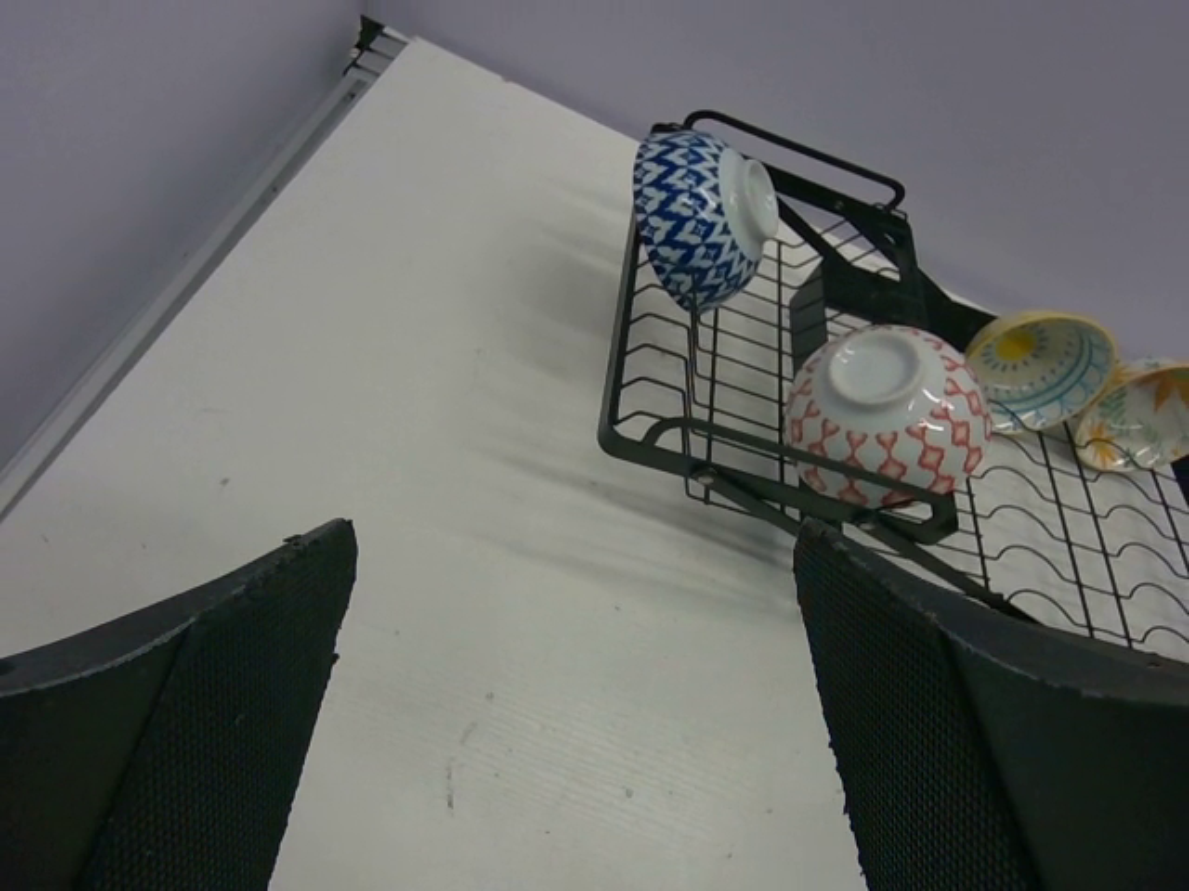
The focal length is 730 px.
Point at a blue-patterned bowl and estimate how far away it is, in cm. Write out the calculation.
Pixel: (708, 214)
Endpoints: (696, 132), (718, 306)
Apparent size = √((718 − 696)² + (306 − 132)²) = 175 px
Physical size ≈ 10.1 cm
Distance = focal length × physical size ÷ apparent size = 730 × 10.1 ÷ 175 = 42.1 cm
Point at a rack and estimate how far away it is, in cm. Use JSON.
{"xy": [1067, 546], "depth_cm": 57.1}
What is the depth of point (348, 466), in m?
0.441
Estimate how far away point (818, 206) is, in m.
0.530
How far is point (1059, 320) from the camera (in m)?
0.564
